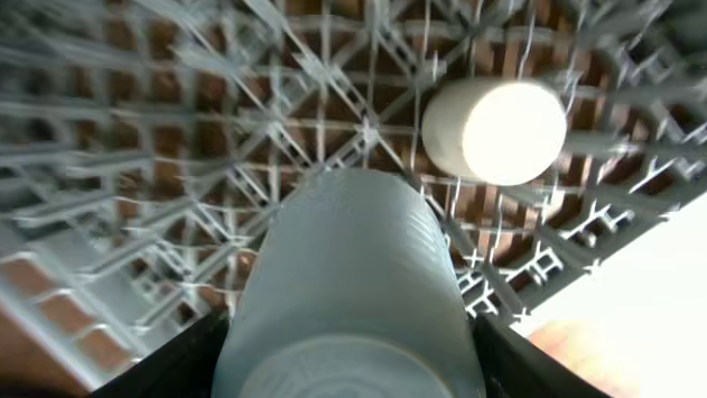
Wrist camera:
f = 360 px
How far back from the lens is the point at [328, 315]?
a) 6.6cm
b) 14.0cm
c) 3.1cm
a)
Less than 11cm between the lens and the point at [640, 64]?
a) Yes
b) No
b)
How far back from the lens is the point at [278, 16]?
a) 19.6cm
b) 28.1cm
b)
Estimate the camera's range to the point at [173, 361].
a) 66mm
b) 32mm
a)
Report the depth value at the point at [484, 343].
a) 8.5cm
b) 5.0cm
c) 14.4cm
a)
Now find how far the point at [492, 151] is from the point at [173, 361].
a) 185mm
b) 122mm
a)
